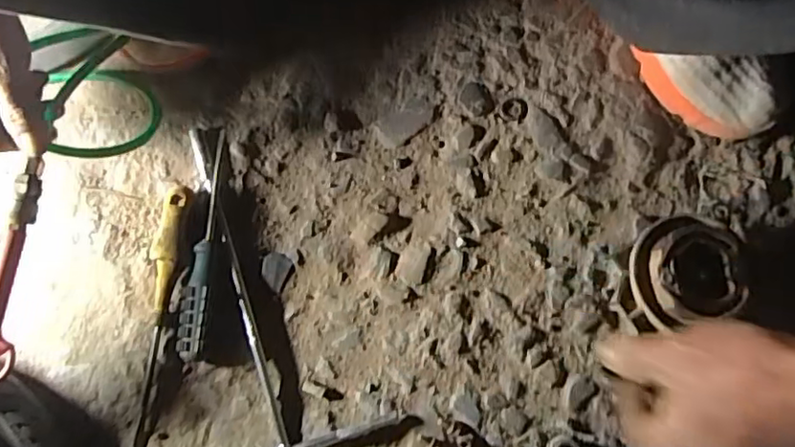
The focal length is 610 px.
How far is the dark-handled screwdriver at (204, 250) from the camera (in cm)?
51.5
